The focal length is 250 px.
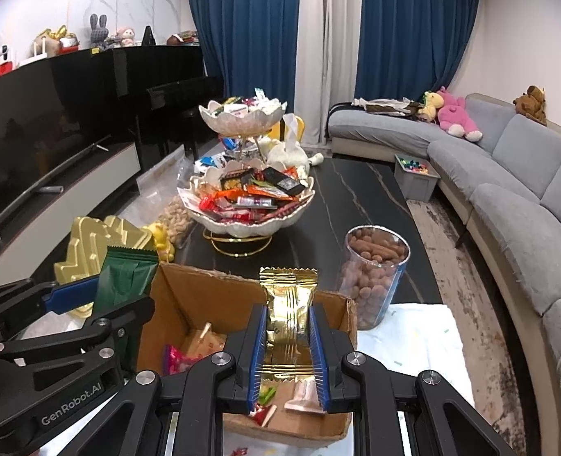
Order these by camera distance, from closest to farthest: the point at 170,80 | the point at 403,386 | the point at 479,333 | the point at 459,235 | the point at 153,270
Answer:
the point at 403,386, the point at 153,270, the point at 479,333, the point at 459,235, the point at 170,80

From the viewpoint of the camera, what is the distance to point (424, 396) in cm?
5.0

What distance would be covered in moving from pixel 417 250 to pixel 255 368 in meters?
0.566

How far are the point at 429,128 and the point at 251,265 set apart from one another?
188.3cm

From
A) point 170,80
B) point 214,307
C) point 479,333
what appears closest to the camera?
point 214,307

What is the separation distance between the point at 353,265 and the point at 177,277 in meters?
0.229

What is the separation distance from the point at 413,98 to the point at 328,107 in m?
0.896

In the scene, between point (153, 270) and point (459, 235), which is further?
point (459, 235)

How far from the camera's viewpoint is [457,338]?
1.091ft

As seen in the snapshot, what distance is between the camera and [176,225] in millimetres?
568

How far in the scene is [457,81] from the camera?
1.822 metres

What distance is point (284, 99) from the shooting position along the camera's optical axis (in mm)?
2220

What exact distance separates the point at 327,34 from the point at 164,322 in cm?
254.1

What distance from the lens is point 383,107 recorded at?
5.539 feet

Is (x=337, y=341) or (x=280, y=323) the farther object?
(x=280, y=323)

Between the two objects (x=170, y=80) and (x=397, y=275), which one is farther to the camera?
(x=170, y=80)

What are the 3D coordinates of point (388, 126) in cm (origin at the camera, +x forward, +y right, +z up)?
(157.3, 75.4, 73.0)

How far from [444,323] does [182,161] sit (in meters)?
0.684

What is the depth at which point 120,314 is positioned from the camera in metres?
0.114

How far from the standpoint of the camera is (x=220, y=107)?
509 millimetres

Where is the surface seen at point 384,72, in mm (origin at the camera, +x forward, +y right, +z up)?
(1974, 999, 1539)

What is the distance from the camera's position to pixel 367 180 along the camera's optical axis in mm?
822

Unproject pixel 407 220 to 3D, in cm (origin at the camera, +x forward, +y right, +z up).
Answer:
(62.9, 34.8, 2.4)
